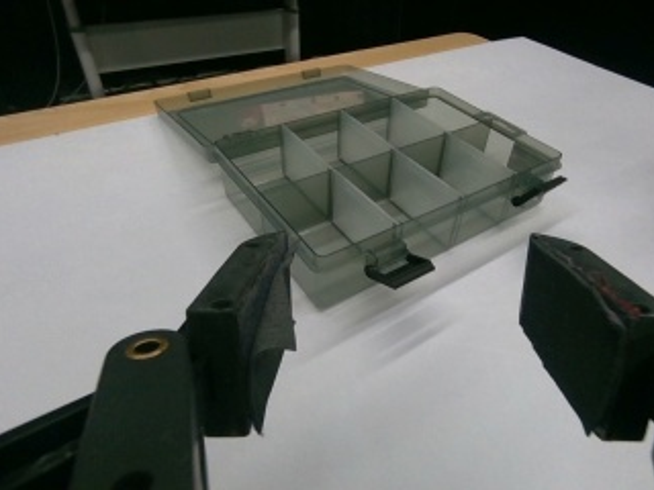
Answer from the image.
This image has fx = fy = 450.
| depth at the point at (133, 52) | 1580mm |
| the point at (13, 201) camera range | 306mm |
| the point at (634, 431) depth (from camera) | 70mm |
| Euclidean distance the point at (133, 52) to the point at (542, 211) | 1639mm |
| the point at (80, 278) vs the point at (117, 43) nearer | The point at (80, 278) |
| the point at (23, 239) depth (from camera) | 279mm |
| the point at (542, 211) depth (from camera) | 313mm |
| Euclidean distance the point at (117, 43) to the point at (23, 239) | 1519mm |
